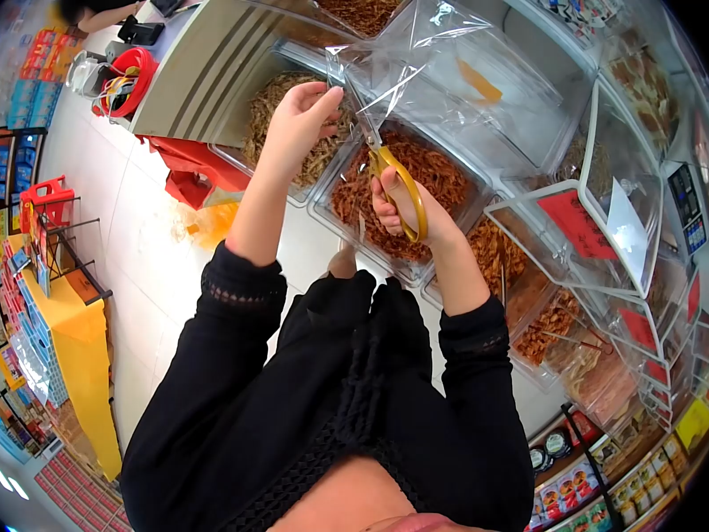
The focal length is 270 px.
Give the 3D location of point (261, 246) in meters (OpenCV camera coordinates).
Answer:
(-0.098, -0.020, 0.277)

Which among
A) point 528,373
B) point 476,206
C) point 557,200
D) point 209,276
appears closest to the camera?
point 209,276

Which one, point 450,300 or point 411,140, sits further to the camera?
point 411,140

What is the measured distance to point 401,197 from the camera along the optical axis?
0.276 metres

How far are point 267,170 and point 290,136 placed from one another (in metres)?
0.039

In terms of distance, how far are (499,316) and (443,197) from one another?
333mm

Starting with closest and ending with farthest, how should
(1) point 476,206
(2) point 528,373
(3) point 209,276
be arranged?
(3) point 209,276
(1) point 476,206
(2) point 528,373

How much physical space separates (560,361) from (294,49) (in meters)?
1.293

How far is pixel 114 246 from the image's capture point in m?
1.372

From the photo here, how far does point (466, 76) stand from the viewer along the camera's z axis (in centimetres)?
32.7

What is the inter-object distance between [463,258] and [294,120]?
0.236 meters

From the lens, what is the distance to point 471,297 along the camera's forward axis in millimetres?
320

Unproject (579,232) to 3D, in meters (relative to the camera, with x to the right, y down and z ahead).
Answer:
(0.365, -0.051, 0.328)

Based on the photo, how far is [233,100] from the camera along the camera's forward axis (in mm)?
510

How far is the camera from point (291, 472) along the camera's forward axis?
0.160 meters

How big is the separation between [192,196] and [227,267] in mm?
888

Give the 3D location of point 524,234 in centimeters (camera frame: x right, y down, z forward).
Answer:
(50.7, -8.9, 69.8)

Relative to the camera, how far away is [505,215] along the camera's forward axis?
2.327 ft

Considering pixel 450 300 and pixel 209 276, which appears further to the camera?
pixel 450 300

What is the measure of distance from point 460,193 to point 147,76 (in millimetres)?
665

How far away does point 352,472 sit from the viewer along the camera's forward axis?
17.6 centimetres

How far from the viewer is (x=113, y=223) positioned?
1.327m

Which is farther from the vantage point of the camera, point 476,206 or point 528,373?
point 528,373
